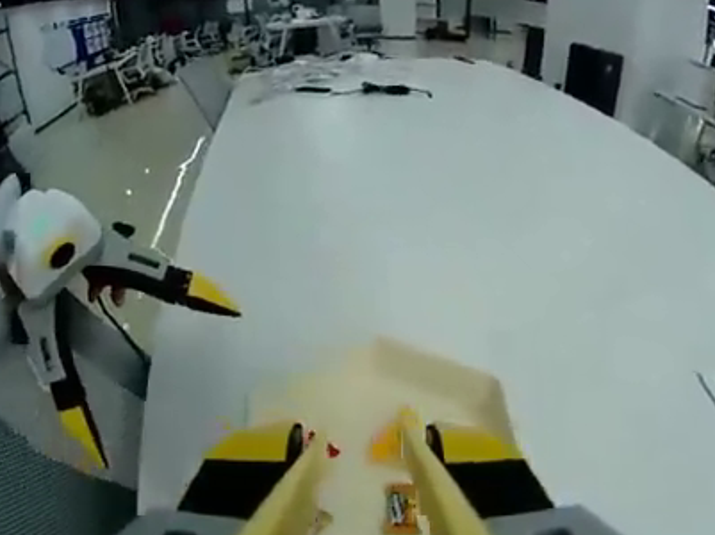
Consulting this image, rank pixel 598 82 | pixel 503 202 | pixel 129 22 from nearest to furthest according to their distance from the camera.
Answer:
1. pixel 503 202
2. pixel 598 82
3. pixel 129 22

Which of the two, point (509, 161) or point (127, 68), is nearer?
point (509, 161)

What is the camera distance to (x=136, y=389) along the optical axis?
332mm

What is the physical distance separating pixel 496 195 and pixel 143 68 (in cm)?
584.3

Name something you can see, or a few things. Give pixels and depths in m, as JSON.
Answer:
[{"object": "long white table", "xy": [551, 259], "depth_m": 0.447}]

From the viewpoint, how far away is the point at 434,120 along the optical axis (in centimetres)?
83.9

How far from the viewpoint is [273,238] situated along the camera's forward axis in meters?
0.497

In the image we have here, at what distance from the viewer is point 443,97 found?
1.005 metres

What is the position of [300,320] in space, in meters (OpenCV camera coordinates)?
(-0.060, 0.055, 0.388)

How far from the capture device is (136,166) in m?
2.754

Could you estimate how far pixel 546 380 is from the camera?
0.315m

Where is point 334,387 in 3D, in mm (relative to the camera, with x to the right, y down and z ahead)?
(-21, 105, 317)

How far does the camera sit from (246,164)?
684mm

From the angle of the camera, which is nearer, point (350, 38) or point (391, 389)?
point (391, 389)

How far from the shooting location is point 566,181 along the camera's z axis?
60.9 cm

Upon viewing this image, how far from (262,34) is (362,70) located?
461.2cm

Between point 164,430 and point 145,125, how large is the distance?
4408mm

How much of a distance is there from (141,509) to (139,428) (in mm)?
93
